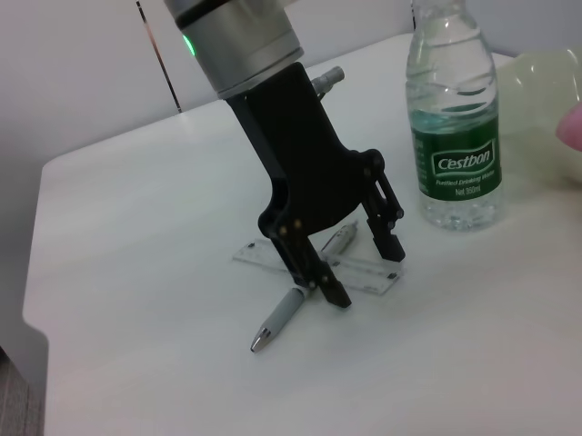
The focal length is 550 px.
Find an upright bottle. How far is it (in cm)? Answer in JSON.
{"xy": [454, 118], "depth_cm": 35.6}
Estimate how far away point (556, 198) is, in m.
0.412
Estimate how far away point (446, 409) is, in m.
0.282
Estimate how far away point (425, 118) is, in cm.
36.6
